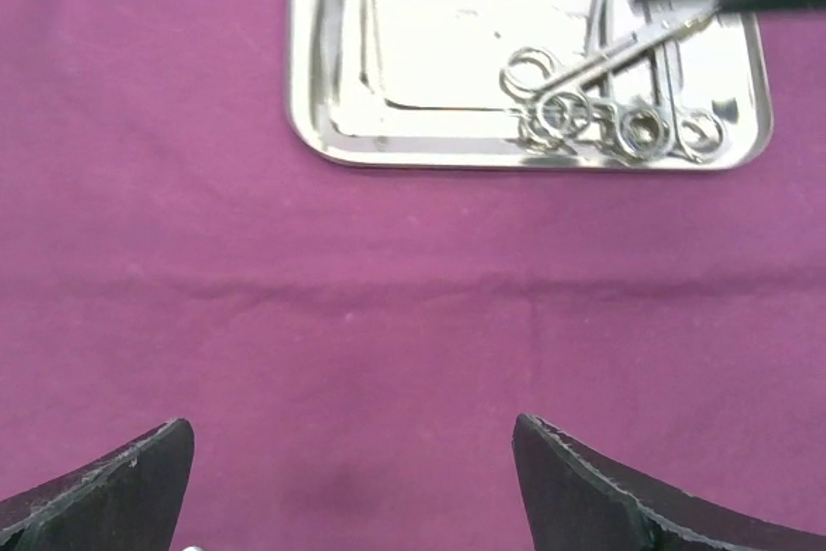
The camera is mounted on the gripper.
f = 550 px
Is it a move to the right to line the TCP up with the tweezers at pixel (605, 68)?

yes

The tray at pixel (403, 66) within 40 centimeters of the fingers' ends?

yes

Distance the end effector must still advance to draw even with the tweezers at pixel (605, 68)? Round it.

Something like 21 centimeters.

